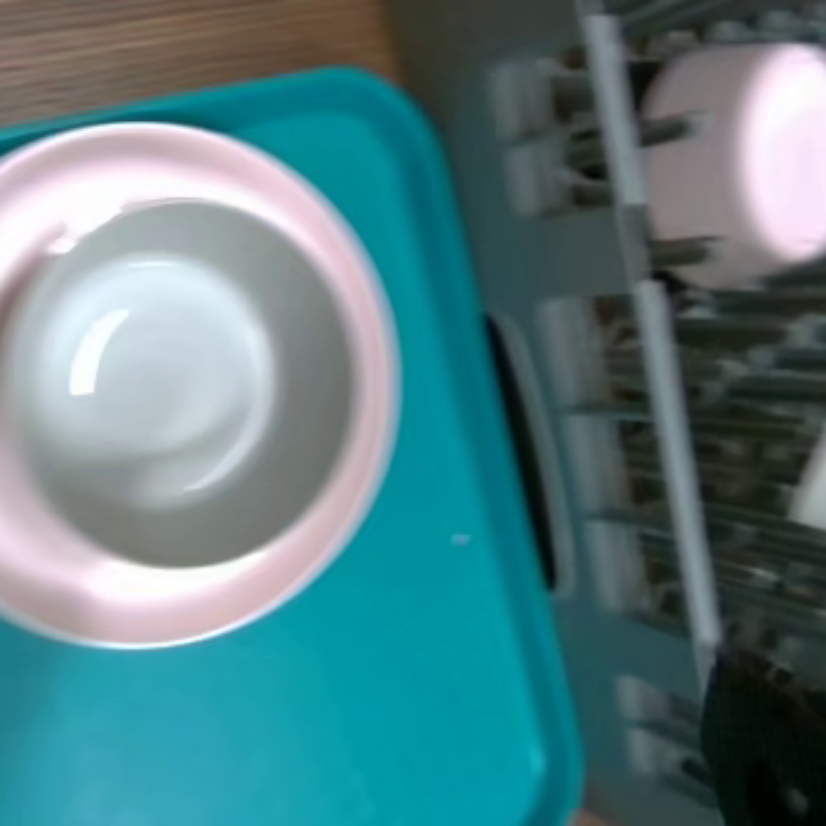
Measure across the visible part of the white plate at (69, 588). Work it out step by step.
Real span ≈ 18.4 cm
Opposite edges: (134, 125), (134, 645)
Apparent span = 645 - 125 = 520 px
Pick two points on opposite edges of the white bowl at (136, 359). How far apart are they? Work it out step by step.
Real span ≈ 18.4 cm
Opposite edges: (134, 125), (134, 645)
Apparent span = 645 - 125 = 520 px
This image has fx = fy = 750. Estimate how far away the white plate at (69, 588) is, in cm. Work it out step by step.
Distance = focal length * real span / apparent span = 750 * 18.4 / 520 = 26.5 cm
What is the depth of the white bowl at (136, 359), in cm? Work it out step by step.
Distance = focal length * real span / apparent span = 750 * 18.4 / 520 = 26.5 cm
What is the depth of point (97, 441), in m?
0.271
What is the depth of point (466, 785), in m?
0.386
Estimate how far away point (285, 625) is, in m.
0.323
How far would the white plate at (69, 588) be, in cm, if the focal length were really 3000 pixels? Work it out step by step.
Distance = focal length * real span / apparent span = 3000 * 18.4 / 520 = 106.2 cm
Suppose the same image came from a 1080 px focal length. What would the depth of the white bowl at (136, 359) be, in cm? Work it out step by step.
Distance = focal length * real span / apparent span = 1080 * 18.4 / 520 = 38.2 cm
